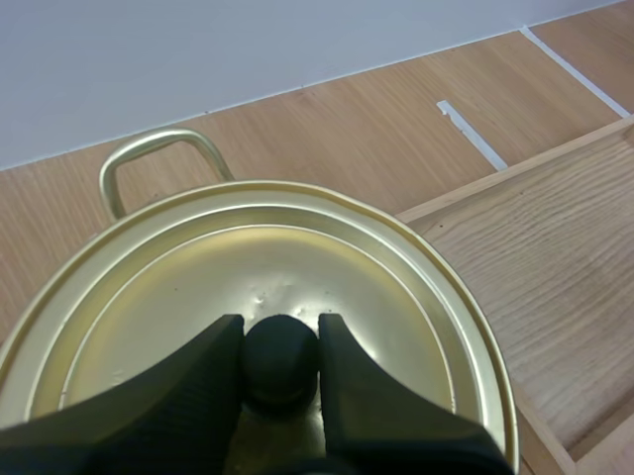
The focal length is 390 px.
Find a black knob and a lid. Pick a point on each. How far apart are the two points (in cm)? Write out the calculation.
Black knob: at (281, 354), depth ≈ 10.7 cm
Lid: at (178, 287), depth ≈ 13.8 cm
Difference across the image ≈ 4.3 cm
Depth difference = 13.8 - 10.7 = 3.1 cm
Distance = √(difference across the image² + depth difference²) = √(4.3² + 3.1²) = 5.3 cm
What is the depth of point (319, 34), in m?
0.28
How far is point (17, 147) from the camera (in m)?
0.23
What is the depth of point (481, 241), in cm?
24.8
